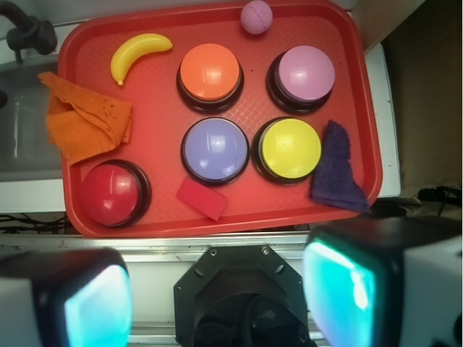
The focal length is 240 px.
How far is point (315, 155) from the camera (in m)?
0.276
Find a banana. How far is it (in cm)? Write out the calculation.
Location: (138, 54)
Opposite edges: (110, 73), (161, 35)
Size in pixels = √((161 − 110)² + (73 − 35)²) = 64 px
Physical size ≈ 8.1 cm
Distance = focal length × physical size ÷ size in pixels = 240 × 8.1 ÷ 64 = 30.4 cm
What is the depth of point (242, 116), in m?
0.306
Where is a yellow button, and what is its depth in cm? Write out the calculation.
Location: (291, 148)
Opposite edges: (260, 148), (320, 148)
Size in pixels = 320 − 260 = 60 px
Physical size ≈ 7.2 cm
Distance = focal length × physical size ÷ size in pixels = 240 × 7.2 ÷ 60 = 28.8 cm
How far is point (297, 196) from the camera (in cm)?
30.0
